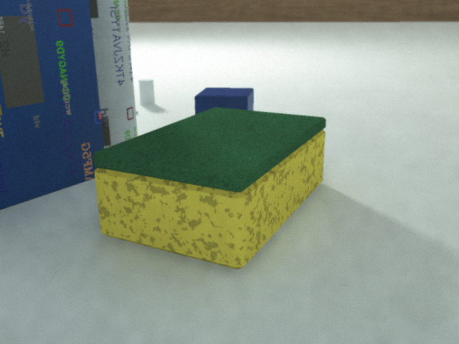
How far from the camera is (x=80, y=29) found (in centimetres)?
25.3

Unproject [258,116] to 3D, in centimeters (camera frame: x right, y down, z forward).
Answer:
(1.6, -3.1, 26.1)

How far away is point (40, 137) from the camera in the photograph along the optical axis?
9.70 inches

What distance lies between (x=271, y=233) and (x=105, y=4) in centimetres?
19.5

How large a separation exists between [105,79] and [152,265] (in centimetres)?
17.3

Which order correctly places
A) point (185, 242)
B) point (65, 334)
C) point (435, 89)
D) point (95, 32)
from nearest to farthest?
point (65, 334), point (185, 242), point (95, 32), point (435, 89)

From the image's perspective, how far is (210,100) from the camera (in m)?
0.329

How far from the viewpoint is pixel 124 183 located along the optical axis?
192 millimetres

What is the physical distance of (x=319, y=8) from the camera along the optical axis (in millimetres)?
3290

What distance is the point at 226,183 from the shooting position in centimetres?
16.9

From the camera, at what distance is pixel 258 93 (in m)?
0.556

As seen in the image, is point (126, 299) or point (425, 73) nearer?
point (126, 299)

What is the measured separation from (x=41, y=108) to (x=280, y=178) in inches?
5.19

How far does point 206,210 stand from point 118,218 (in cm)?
4.5

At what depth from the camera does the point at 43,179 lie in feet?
0.829

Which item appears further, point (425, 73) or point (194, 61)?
point (194, 61)

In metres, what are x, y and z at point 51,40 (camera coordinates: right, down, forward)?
(-0.092, -0.068, 0.241)
